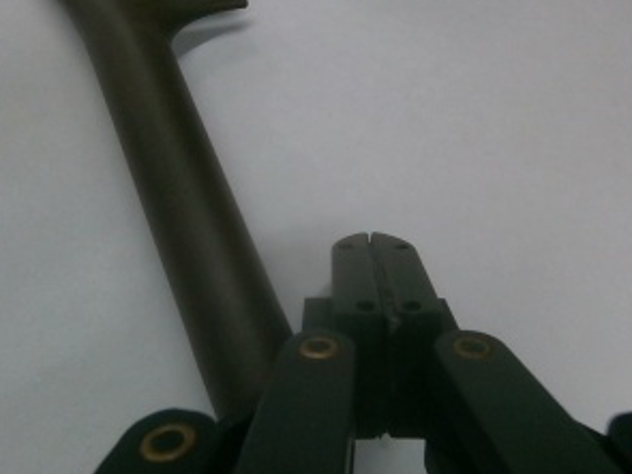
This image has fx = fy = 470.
> Which is nearer to us in this shot, the spatula handle located at (178, 189) or the spot at pixel (500, 7)?
spatula handle located at (178, 189)
> What is the direct line distance between the spot at pixel (500, 7) and the spatula handle located at (178, 189) (cm)?
15.3
> which is nearer, the spot at pixel (613, 327) or the spot at pixel (371, 466)
spot at pixel (371, 466)
> The spot at pixel (446, 226) or the spot at pixel (35, 464), which one's closer?
spot at pixel (35, 464)
> The spot at pixel (52, 434) vs the spot at pixel (605, 16): is the first one nearer the camera?
Yes
